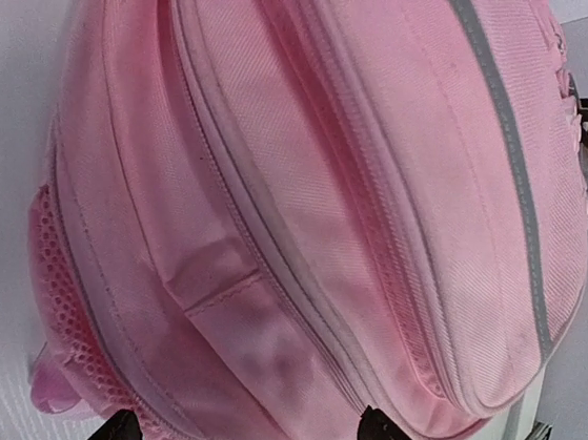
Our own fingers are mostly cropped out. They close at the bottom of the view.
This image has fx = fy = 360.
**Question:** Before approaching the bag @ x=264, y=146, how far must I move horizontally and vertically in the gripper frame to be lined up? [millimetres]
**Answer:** right by 3, up by 64

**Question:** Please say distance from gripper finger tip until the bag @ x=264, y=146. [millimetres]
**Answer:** 96

